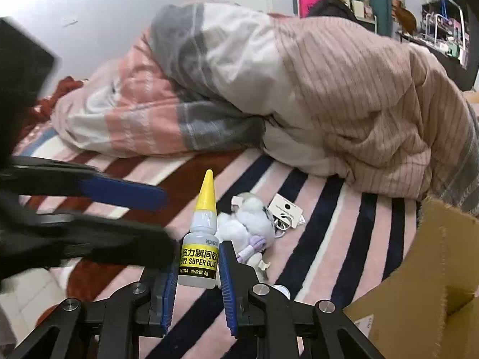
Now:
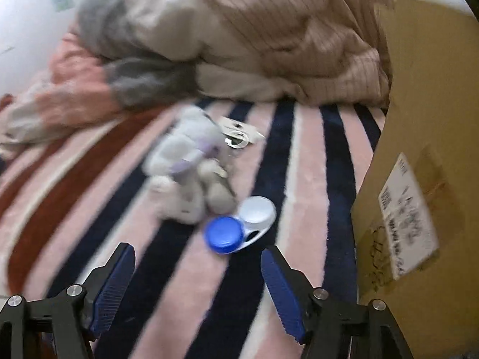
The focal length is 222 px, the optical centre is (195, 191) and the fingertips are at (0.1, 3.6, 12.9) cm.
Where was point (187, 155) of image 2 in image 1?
[242, 250]
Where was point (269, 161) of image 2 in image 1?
[302, 249]
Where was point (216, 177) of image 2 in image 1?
[258, 269]
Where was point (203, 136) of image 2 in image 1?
[257, 231]
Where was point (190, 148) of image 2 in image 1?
[245, 240]
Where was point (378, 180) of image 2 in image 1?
[356, 313]
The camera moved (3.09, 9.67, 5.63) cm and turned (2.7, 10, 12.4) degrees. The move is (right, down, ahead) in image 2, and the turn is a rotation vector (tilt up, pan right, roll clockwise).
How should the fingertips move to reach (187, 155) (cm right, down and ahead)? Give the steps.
In image 1: (242, 250)
Lens distortion: small
Without the rotation = (242, 250) rotated by (-2.7, -10, -12.4) degrees = (216, 252)
Parallax in y = 252 - 155 = 97 px
Pixels from centre = 252 - 191 = 61 px
Depth = (focal length * move down - pixels from centre * move ahead) / parallax = (222 * 9.67 - 61 * 5.63) / 97 = (2146.74 - 343.43) / 97 = 1803.31 / 97 = 18.6 cm
Right of the camera = (x - centre x) * depth / focal length = (187 - 195) * 18.6 / 222 = -0.7 cm
Down from the camera = (y - centre y) * depth / focal length = (155 - 191) * 18.6 / 222 = -3.0 cm
Offset = (right, down, depth) - fingertips = (-0.7, -3.0, 18.6) - (0.1, 3.6, 12.9) = (-0.8, -6.6, 5.7) cm
Is that point where the fingertips would close? no
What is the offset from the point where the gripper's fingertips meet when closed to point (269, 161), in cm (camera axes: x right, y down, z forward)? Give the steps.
In image 1: (302, 249)
Lens distortion: too large to triangulate
Depth ≈ 22.5 cm
Right of the camera ≈ 8.0 cm
Down from the camera ≈ -3.2 cm
Offset = (right, down, depth) - fingertips = (8.0, -3.2, 22.5) - (0.1, 3.6, 12.9) = (7.9, -6.8, 9.6) cm
Is that point where the fingertips would close? no
